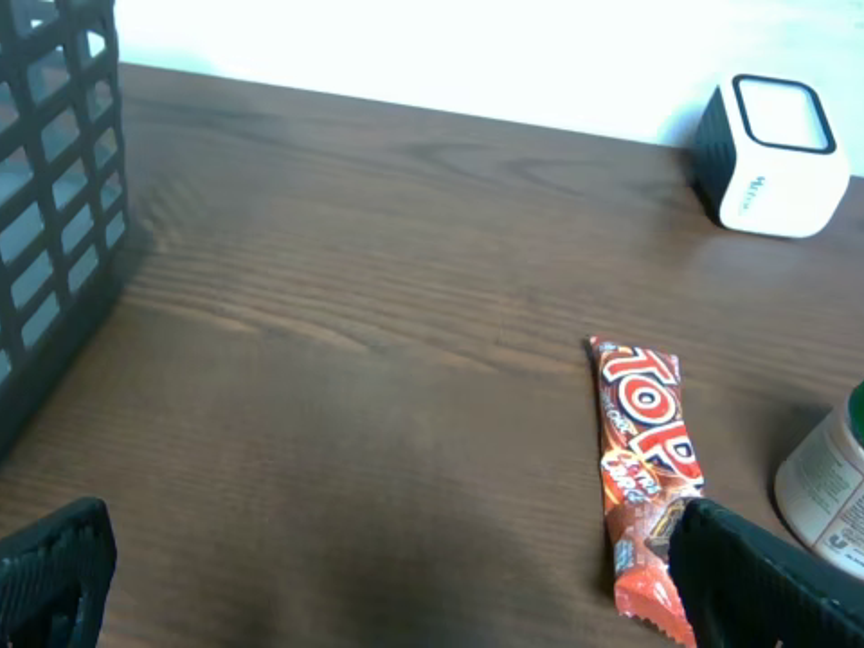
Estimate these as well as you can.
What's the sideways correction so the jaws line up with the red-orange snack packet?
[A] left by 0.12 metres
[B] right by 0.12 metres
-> B
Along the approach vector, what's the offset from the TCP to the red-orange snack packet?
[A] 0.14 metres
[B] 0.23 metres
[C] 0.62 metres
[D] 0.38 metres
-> A
